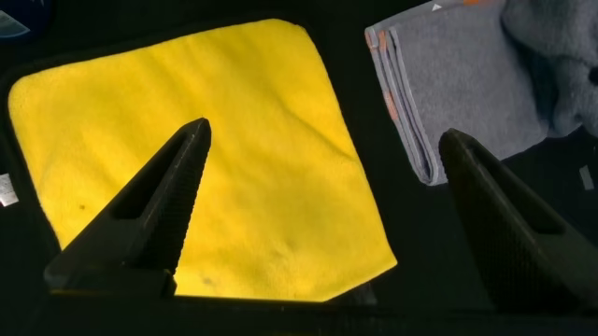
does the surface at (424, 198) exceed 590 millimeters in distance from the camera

No

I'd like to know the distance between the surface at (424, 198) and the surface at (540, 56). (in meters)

It comes to 0.202 meters.

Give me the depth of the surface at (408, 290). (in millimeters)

303 millimeters, roughly.

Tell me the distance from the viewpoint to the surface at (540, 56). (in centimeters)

The surface at (540, 56) sits about 32.4 centimeters away.

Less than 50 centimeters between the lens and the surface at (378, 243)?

Yes

